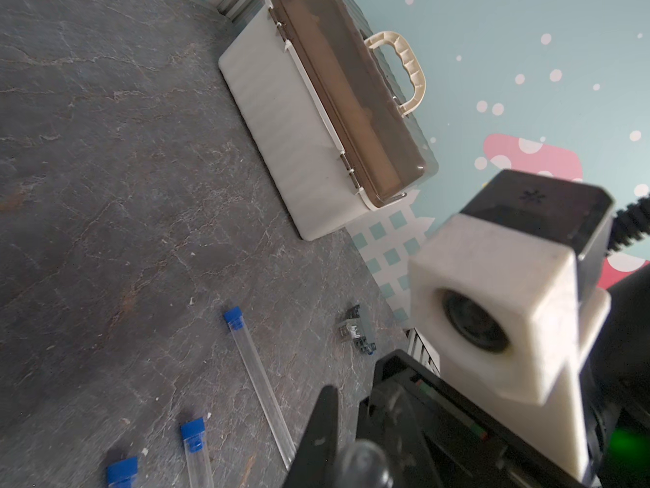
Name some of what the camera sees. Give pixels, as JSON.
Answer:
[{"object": "clear test tube", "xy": [365, 476]}]

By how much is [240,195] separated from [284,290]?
13.1 centimetres

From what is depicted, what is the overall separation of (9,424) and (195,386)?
0.369ft

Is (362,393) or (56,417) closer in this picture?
(56,417)

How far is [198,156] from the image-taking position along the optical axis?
0.410 metres

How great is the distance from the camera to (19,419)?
21.4 centimetres

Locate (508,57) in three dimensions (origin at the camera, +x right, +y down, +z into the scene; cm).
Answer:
(30.6, -29.0, 49.4)

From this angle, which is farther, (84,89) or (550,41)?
(550,41)

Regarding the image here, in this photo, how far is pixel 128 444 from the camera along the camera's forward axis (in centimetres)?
24.8

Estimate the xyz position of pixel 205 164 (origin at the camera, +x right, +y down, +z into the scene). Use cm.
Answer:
(-14.4, -9.3, 41.5)

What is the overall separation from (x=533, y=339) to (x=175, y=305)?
0.308m

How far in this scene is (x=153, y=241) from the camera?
0.321m

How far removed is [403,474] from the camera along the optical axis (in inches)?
2.61

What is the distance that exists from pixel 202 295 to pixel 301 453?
290 millimetres

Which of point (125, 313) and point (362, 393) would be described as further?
point (362, 393)

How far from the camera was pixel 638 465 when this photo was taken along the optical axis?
142mm

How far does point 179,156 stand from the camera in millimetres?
386

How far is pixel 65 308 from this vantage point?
9.85 inches
